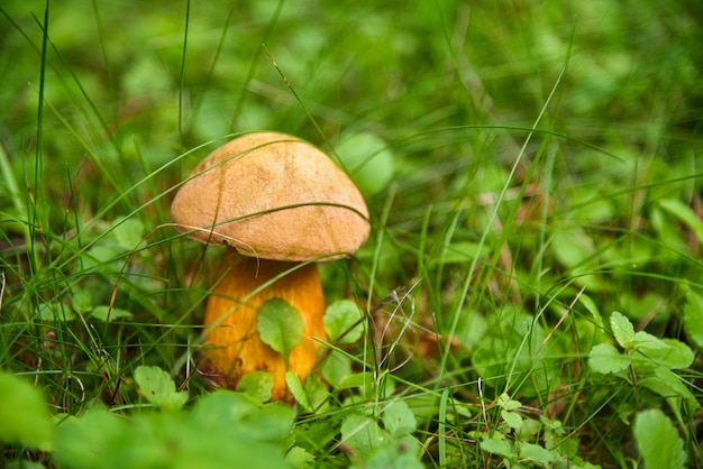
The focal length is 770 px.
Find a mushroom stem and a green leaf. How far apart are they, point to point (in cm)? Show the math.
Mushroom stem: at (242, 320), depth: about 25.2 cm
Green leaf: at (280, 325), depth: about 23.9 cm
Gap in the image plane: about 1.4 cm
Depth gap = 25.2 - 23.9 = 1.3 cm
Straight-line distance = sqrt(gap in the image plane^2 + depth gap^2) = sqrt(1.4^2 + 1.3^2) = 1.9 cm
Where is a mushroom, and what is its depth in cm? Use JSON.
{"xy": [267, 247], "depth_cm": 22.2}
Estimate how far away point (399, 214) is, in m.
0.329
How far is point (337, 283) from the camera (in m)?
0.297
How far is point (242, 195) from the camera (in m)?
0.225
